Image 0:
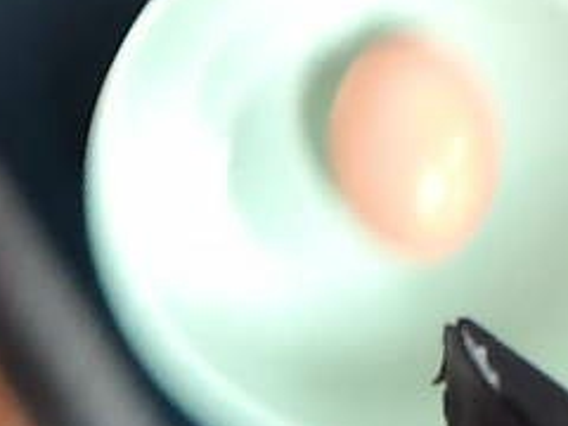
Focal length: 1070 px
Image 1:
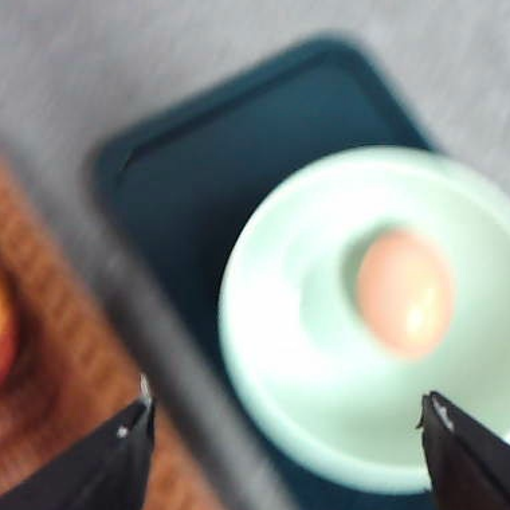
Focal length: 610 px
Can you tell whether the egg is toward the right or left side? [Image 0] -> right
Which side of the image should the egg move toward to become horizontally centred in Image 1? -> left
